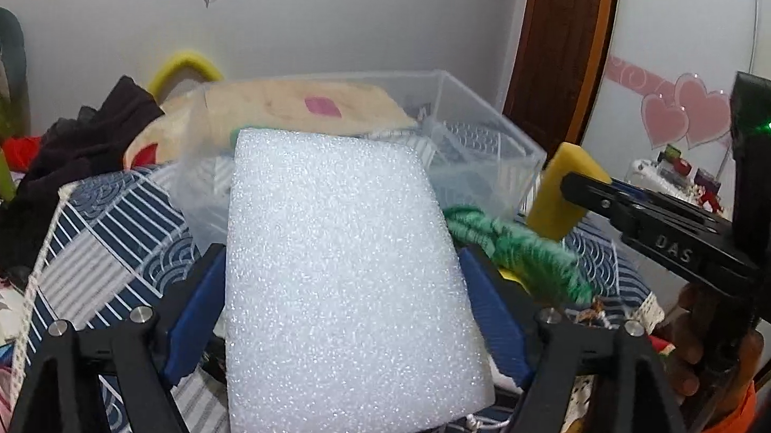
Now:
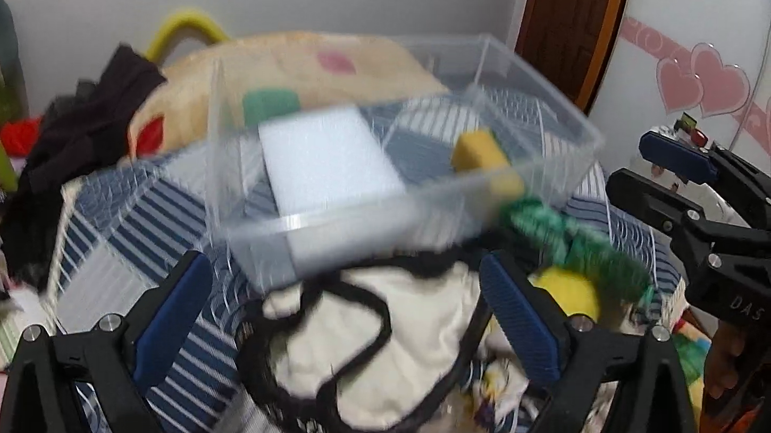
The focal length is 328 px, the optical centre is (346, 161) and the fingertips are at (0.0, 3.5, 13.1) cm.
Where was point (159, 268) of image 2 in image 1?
[134, 252]
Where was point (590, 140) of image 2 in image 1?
[529, 154]
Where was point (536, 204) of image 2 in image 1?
[471, 211]
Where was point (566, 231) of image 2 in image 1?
[493, 229]
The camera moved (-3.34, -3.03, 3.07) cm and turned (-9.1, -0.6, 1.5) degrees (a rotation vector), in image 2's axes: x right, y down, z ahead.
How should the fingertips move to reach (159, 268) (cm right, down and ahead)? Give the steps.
Same point in image 1: (134, 252)
Lens distortion: large, but it has little effect on this depth
With the camera's turn undone = (134, 252) rotated by (9.1, 0.6, -1.5) degrees = (147, 203)
Shift in y = 203 − 268 = -65 px
Pixels from centre = 203 − 161 = 42 px
Depth = (focal length × move down − pixels from centre × move ahead) / shift = (328 × (-3.03) − 42 × 3.07) / (-65) = (-993.84 − 128.94) / (-65) = -1122.78 / (-65) = 17.3 cm
Right of the camera ≈ -11.8 cm
Down from the camera ≈ 6.7 cm
Offset = (right, down, depth) − fingertips = (-11.8, 6.7, 17.3) − (0.0, 3.5, 13.1) = (-11.8, 3.2, 4.2) cm
Between the fingers? no
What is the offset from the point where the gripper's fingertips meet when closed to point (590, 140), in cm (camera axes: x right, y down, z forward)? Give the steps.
Same point in image 1: (529, 154)
Lens distortion: too large to triangulate
Depth by eye ≈ 18.8 cm
Right of the camera ≈ 17.6 cm
Down from the camera ≈ -1.5 cm
Offset = (right, down, depth) − fingertips = (17.6, -1.5, 18.8) − (0.0, 3.5, 13.1) = (17.6, -5.0, 5.7) cm
Between the fingers? no
